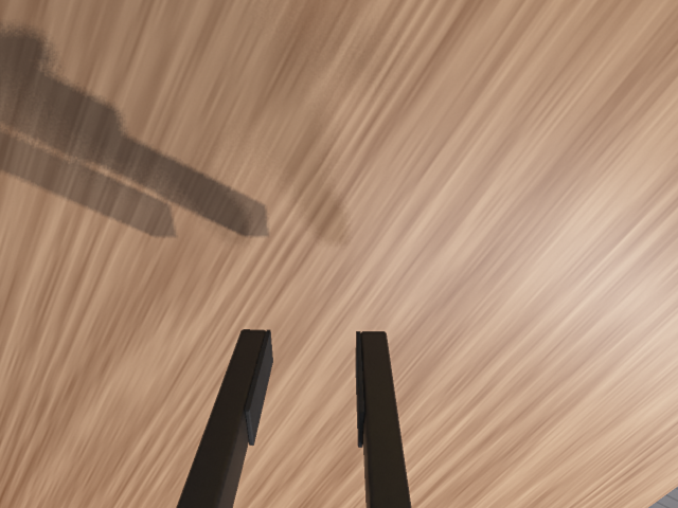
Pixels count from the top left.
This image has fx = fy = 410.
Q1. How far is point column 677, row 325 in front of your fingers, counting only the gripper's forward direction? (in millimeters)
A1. 55 mm

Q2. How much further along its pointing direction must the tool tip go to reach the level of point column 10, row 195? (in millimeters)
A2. 53 mm

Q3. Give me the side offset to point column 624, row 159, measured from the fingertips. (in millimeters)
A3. 129 mm to the right

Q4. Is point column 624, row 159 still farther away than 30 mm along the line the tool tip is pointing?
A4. Yep

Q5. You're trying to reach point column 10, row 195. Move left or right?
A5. Left

